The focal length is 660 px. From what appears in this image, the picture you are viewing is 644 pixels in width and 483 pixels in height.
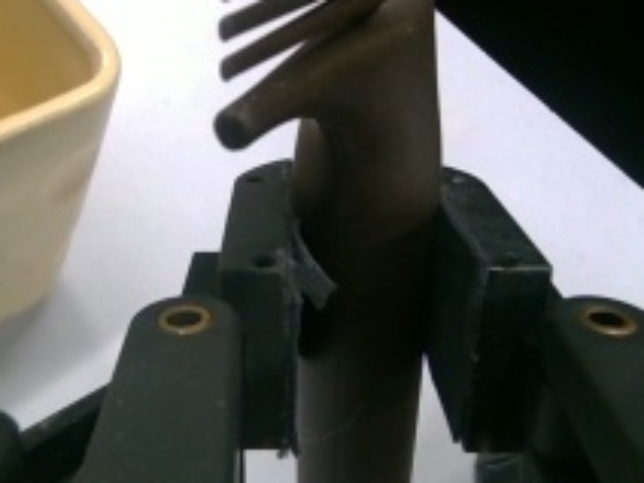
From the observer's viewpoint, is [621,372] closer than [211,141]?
Yes

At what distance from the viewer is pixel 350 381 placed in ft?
0.322

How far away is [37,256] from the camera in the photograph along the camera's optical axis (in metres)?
0.192

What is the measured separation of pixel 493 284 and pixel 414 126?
2.3cm

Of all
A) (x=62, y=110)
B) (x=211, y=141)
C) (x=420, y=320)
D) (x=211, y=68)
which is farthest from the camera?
(x=211, y=68)

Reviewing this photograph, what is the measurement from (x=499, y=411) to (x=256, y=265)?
0.036 m

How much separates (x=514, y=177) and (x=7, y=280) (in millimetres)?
299

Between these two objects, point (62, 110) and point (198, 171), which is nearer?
point (62, 110)

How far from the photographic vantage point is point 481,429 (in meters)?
0.088

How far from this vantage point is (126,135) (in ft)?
0.950

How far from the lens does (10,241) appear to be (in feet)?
0.553

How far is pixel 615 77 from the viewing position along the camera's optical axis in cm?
95.6

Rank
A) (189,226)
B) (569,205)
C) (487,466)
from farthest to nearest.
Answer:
(569,205) → (189,226) → (487,466)

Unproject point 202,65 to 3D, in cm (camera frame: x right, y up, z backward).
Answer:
(-6.3, 9.2, -33.6)

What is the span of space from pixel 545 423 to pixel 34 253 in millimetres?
154

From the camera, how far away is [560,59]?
1009 millimetres

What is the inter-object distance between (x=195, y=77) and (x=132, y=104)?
1.68 inches

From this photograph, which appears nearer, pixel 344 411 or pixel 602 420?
pixel 602 420

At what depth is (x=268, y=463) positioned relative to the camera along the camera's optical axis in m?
0.238

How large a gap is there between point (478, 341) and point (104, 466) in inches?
1.84

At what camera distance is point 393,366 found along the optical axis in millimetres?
98

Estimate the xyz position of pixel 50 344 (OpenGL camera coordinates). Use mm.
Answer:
(-94, -36, -224)

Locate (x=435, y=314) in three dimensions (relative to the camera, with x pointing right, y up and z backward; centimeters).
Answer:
(1.6, -1.0, -9.5)
